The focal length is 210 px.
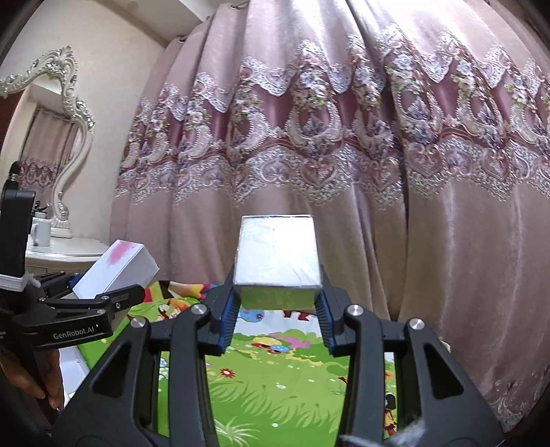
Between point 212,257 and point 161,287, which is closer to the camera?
point 161,287

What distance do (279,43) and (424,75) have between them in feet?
2.10

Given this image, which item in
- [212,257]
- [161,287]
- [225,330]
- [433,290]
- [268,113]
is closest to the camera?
[225,330]

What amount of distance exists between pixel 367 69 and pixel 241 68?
51.4 cm

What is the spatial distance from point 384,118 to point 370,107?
55mm

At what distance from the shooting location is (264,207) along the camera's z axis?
2.337 feet

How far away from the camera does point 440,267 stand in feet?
1.49

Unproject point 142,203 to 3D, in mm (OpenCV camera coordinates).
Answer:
(-613, -52, 815)

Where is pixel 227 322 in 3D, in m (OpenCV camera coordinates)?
(-0.020, 0.043, 0.075)

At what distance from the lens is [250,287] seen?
91 mm

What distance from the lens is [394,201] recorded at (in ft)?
1.75

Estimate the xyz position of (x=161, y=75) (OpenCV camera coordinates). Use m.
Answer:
(-0.733, -0.880, 0.967)

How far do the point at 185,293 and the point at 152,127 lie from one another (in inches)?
30.11

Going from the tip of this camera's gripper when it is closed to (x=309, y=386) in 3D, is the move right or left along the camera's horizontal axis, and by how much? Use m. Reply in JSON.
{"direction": "right", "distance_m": 0.070}

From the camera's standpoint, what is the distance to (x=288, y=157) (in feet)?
2.32

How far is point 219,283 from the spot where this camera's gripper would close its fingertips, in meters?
0.80

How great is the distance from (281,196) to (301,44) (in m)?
0.62

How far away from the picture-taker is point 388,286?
0.57 meters

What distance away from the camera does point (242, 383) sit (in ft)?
1.14

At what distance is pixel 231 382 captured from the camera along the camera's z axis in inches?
13.50

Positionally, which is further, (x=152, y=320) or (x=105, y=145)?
(x=105, y=145)

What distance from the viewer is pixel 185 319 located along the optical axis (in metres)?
0.07

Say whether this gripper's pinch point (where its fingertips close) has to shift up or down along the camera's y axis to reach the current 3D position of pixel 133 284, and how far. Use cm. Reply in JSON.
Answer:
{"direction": "down", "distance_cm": 2.7}

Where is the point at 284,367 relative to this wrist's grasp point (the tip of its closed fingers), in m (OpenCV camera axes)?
(0.016, 0.349, 0.301)

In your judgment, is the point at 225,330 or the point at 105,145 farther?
the point at 105,145

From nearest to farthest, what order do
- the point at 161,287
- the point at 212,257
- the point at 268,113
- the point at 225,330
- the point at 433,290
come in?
the point at 225,330 → the point at 433,290 → the point at 161,287 → the point at 268,113 → the point at 212,257

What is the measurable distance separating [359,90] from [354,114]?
0.10 m
